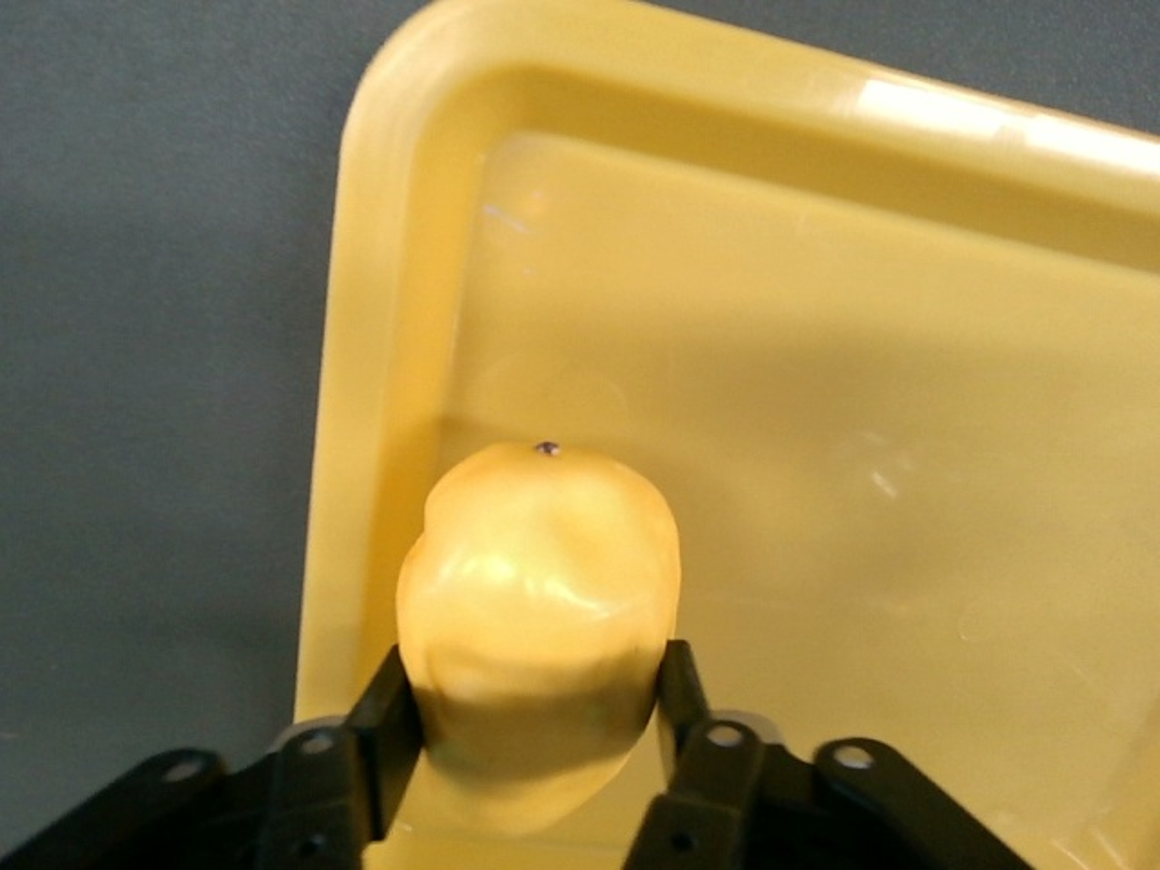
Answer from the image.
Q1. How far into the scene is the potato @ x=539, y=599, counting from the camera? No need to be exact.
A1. about 13 cm

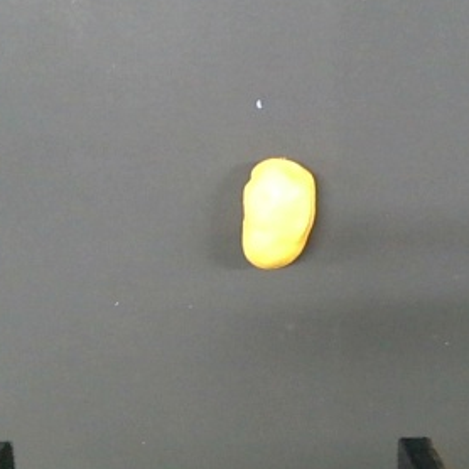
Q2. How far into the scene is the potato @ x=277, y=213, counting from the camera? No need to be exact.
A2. about 52 cm

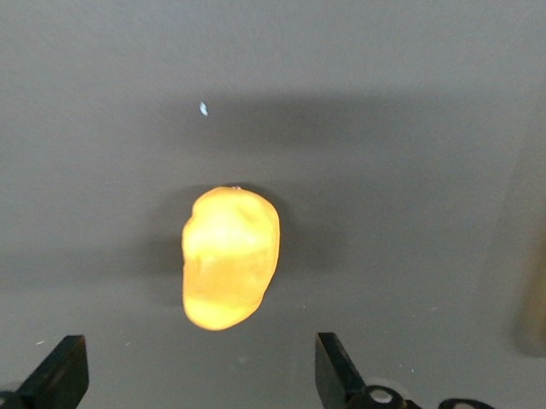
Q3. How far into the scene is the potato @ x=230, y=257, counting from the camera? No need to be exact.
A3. about 22 cm

